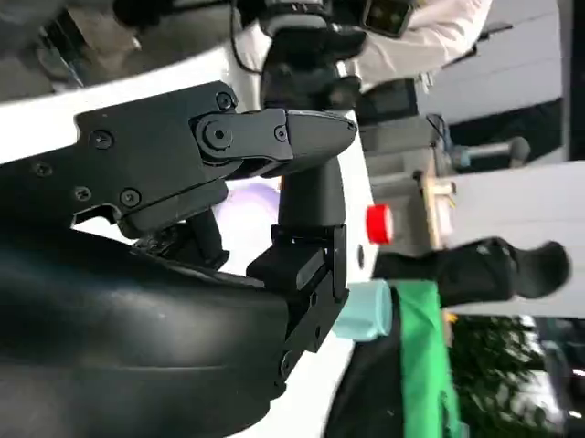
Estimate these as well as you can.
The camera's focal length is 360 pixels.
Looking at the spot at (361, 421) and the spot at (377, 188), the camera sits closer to the spot at (361, 421).
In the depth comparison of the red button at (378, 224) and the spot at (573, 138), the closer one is the red button at (378, 224).
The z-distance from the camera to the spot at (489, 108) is 7.8 feet.
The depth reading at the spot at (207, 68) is 1.1 feet.
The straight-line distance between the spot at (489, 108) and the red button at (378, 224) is 6.8 feet.
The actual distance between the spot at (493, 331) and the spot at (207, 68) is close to 15.2 feet.
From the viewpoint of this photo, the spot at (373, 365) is 3.3 feet away.
